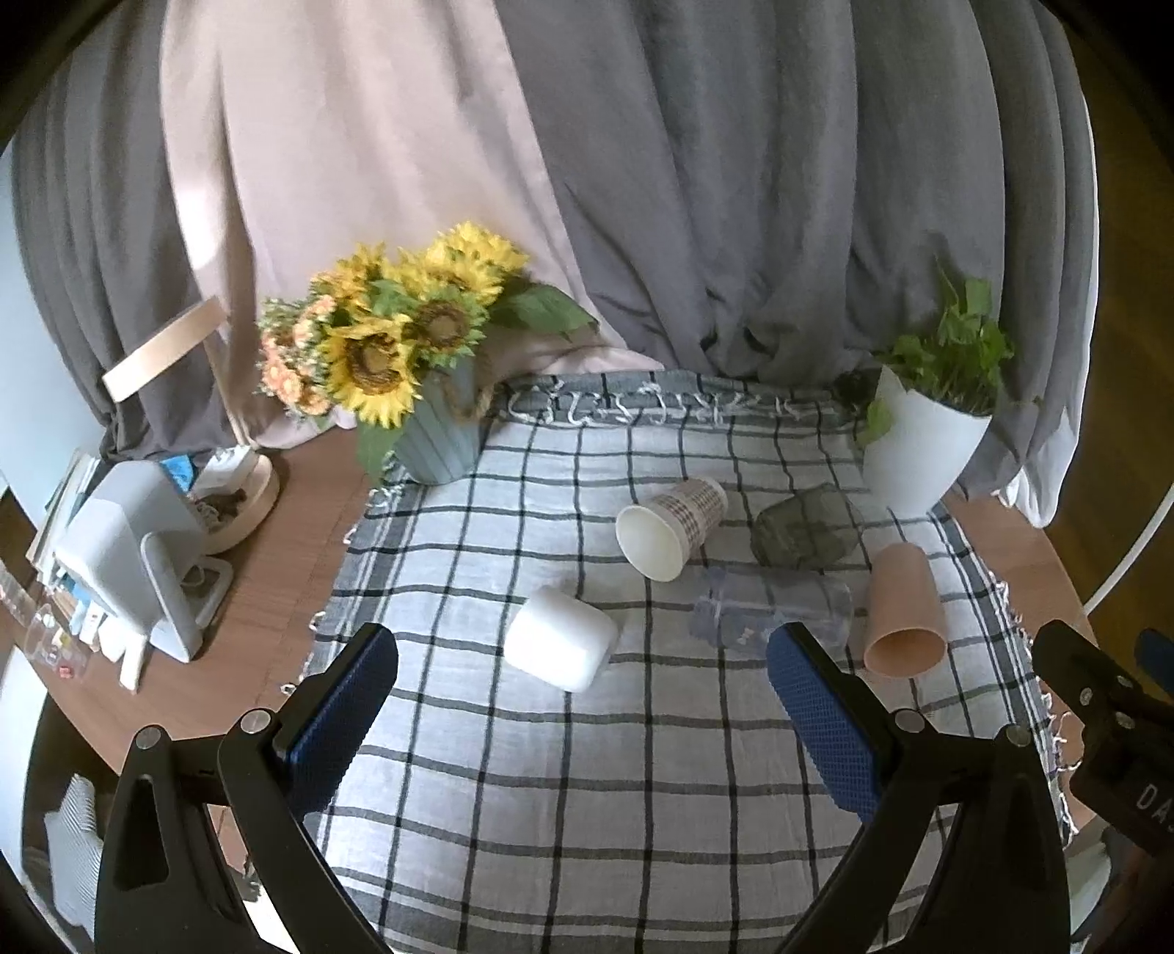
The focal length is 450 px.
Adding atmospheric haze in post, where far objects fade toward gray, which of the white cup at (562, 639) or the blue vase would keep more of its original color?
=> the white cup
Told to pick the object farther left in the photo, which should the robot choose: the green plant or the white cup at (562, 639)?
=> the white cup
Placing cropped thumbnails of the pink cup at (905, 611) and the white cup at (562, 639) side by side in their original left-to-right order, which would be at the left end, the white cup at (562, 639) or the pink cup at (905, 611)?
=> the white cup
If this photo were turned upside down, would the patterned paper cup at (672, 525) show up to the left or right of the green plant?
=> right
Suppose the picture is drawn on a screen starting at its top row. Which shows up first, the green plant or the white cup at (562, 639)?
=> the green plant
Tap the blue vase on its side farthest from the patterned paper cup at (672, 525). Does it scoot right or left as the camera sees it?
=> right
